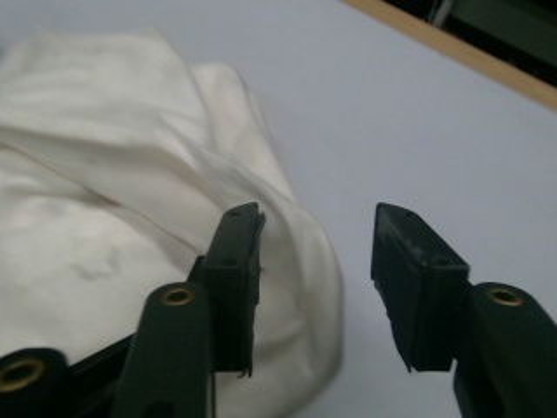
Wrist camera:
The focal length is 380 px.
Give the depth of the cloth at x=73, y=216 relative to the camera.
A. 0.163m
B. 0.612m
C. 0.084m
D. 0.316m
Answer: A
Say the depth of the surface at x=507, y=260.
A. 0.212m
B. 0.461m
Answer: A
Can you estimate how far the cloth at x=73, y=216 is from the surface at x=463, y=195?
A. 0.111m
B. 0.219m
C. 0.156m
Answer: B
What is the depth separation between the surface at x=387, y=357 and the surface at x=361, y=188, the farther of the two?
A. 0.121m
B. 0.056m
C. 0.026m
Answer: B
Estimate the camera's range to the surface at x=463, y=195.
A. 0.521m
B. 0.108m
C. 0.238m
Answer: C
